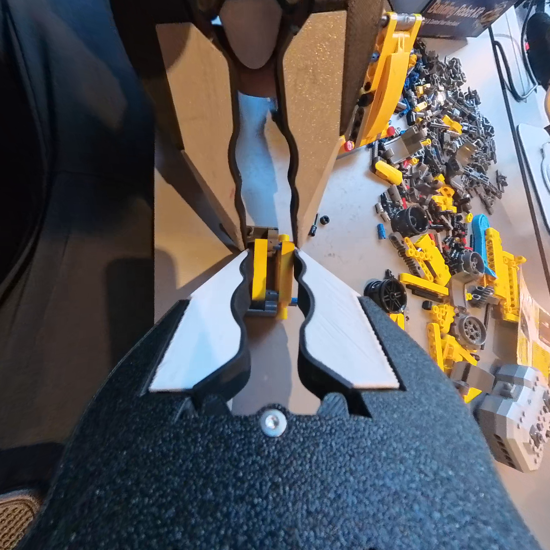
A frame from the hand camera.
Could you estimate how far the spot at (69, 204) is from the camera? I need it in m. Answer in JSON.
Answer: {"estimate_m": 0.197}
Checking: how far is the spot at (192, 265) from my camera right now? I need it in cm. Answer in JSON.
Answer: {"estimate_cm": 14.9}
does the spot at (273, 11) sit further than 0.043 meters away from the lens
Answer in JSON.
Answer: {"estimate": true}
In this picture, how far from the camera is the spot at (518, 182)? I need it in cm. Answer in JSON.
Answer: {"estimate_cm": 40.2}
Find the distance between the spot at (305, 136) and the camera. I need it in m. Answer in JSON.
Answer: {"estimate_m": 0.106}
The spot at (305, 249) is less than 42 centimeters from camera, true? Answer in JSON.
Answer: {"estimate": true}
